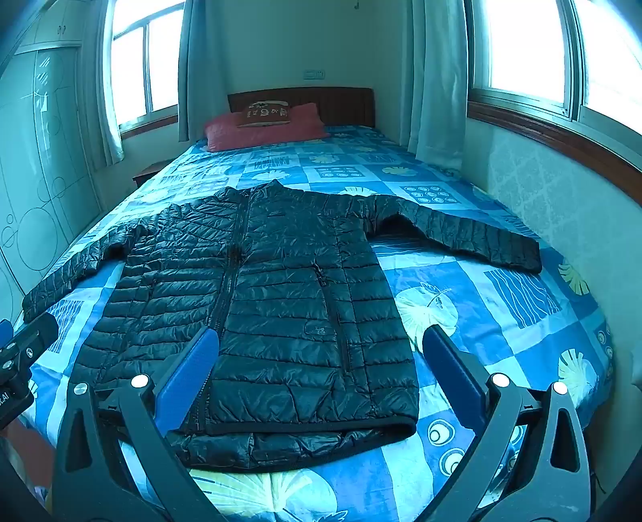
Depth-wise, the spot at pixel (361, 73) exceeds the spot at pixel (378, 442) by 1349 mm.
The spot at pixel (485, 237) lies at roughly 455 mm from the camera.
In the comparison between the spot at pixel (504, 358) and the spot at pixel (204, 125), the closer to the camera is the spot at pixel (504, 358).
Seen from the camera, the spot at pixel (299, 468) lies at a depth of 175 mm.
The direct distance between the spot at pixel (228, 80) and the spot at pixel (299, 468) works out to 2172 mm.
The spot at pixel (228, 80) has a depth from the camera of 1444 mm.
